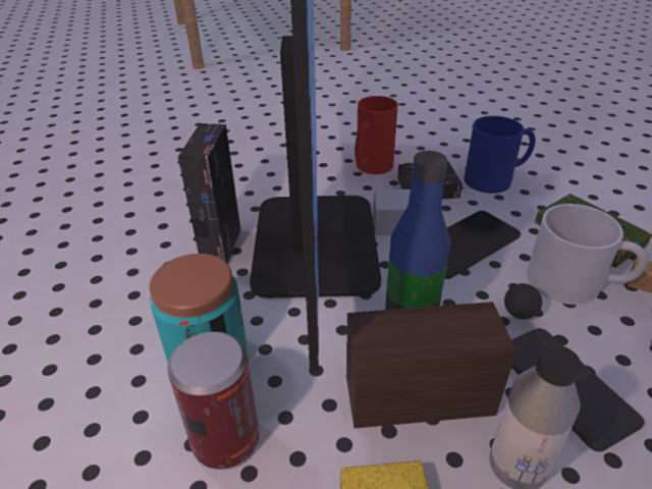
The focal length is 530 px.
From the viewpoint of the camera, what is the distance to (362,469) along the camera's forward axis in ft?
1.52

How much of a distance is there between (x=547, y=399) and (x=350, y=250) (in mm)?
367

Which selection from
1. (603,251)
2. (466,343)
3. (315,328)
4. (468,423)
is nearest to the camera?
(315,328)

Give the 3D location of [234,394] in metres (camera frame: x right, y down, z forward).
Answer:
(-0.075, 0.123, 0.438)

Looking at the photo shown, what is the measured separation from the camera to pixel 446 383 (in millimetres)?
495

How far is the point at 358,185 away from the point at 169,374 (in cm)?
51.6

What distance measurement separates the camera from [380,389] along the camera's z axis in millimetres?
492

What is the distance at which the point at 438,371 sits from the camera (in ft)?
1.58

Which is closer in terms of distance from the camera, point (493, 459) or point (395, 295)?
point (493, 459)

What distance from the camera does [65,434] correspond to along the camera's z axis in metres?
0.53

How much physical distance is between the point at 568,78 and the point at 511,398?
1.01 m

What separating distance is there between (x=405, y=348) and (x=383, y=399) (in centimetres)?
6.0

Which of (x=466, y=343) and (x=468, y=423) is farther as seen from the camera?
(x=468, y=423)

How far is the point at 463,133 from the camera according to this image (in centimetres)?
101.3

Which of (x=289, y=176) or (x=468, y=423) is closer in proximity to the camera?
(x=468, y=423)

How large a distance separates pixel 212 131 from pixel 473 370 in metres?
0.41

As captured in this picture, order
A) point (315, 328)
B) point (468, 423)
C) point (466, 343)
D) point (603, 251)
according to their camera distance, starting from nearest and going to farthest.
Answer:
point (315, 328), point (466, 343), point (468, 423), point (603, 251)

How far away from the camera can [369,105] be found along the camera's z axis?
0.89 m

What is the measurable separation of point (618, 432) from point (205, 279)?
1.393 ft

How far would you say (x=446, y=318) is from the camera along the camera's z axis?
50.7cm

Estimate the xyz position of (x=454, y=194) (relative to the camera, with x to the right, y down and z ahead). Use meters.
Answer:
(0.202, -0.079, 0.836)

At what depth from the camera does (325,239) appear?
0.75m

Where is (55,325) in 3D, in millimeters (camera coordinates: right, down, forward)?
(-325, 97, 641)
